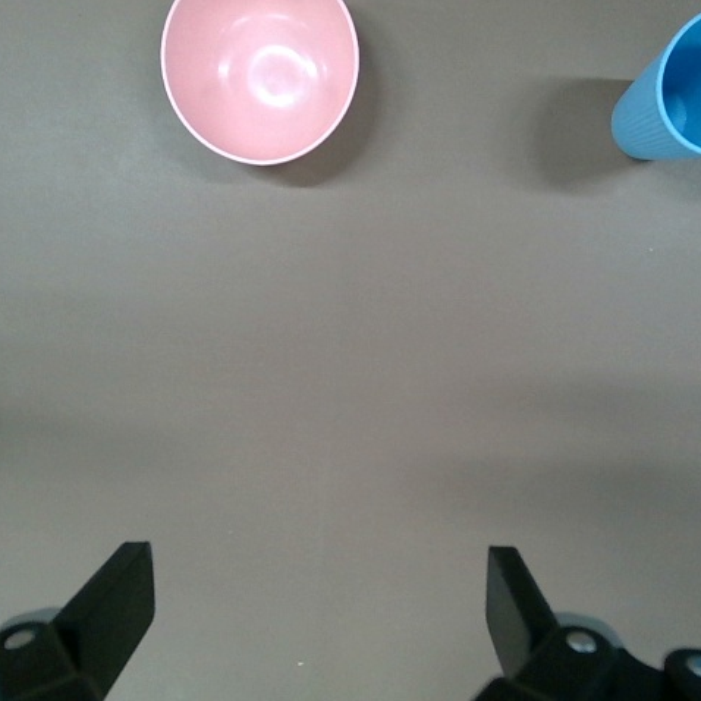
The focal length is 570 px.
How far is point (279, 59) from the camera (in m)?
0.424
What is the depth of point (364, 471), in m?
0.487
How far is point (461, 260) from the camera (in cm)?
45.1
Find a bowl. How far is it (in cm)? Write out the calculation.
Location: (260, 71)
Opposite edges: (164, 81), (357, 81)
Span in pixels = 357 - 164 = 193 px
Actual span ≈ 13.4 cm
Distance = focal length × actual span / span in pixels = 570 × 13.4 / 193 = 39.6 cm
